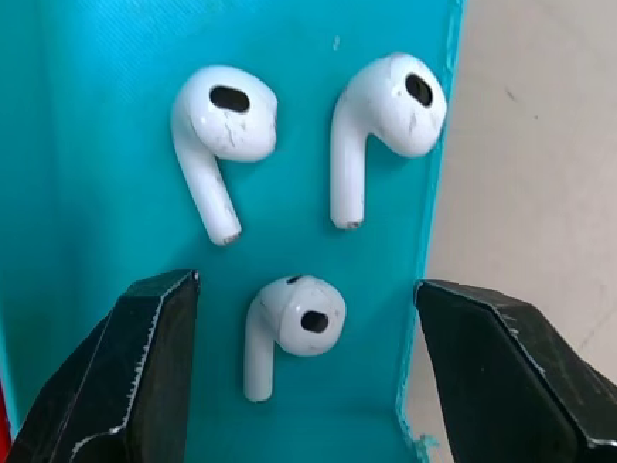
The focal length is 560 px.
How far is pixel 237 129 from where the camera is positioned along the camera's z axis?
89 millimetres

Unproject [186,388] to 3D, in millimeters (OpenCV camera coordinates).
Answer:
(-21, 27, 94)

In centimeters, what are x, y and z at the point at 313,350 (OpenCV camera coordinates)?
(0.1, 2.2, 10.3)

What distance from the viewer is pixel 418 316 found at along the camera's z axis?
11.2cm

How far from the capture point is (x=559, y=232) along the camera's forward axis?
4.51 inches

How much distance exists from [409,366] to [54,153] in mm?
79

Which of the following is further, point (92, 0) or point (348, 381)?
point (348, 381)

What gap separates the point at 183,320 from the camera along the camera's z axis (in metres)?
0.09

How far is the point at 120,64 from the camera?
0.09 metres

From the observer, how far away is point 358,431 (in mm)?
111

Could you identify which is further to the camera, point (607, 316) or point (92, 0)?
point (607, 316)

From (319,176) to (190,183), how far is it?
0.075 feet

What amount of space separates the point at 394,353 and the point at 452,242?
0.081 feet

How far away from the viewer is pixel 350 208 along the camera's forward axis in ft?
0.32

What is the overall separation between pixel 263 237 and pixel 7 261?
44 mm

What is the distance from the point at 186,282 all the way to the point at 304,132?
0.110 feet

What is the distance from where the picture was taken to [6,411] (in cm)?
7.8

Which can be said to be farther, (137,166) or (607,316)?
(607,316)

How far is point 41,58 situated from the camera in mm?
90

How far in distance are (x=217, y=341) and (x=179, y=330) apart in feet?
0.06

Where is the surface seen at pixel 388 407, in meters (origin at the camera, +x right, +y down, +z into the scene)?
(0.017, 0.036, 0.116)
